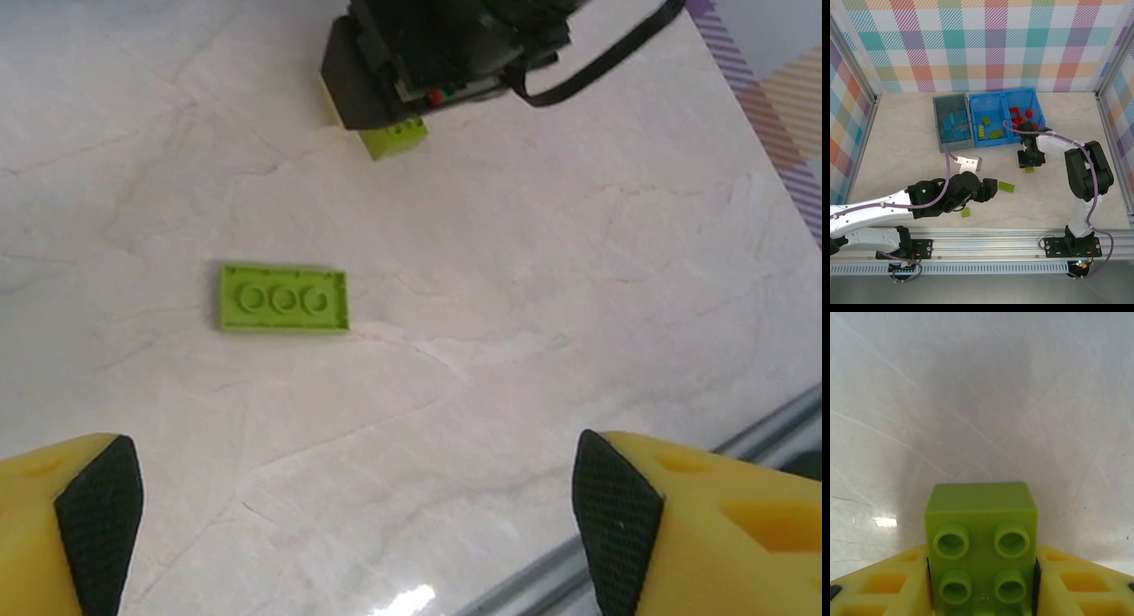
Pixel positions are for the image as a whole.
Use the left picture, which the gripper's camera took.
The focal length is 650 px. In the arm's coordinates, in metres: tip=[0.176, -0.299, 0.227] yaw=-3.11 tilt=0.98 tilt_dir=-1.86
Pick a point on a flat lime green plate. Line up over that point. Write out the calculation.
Flat lime green plate: at (283, 299)
Going straight down, the gripper lands at: (136, 514)
Gap right in the image ≈ 0.054 m
Gap up in the image ≈ 0.096 m
Image right, in the arm's axes = (cos(yaw), sin(yaw)) = (cos(-3.11), sin(-3.11)) = (-1.000, -0.032)
Image up, in the arm's axes = (-sin(yaw), cos(yaw)) = (0.032, -1.000)
Move = gap right × image right + gap up × image up = 0.054 × (-1.000, -0.032) + 0.096 × (0.032, -1.000) = (-0.051, -0.098) m
Goal = tip + move = (0.176, -0.299) + (-0.051, -0.098) = (0.125, -0.397) m
Length of the move = √((-0.051)² + (-0.098)²) = 0.110 m
Lined up before moving (within 0.02 m)? 0.110 ≥ 0.02, so no
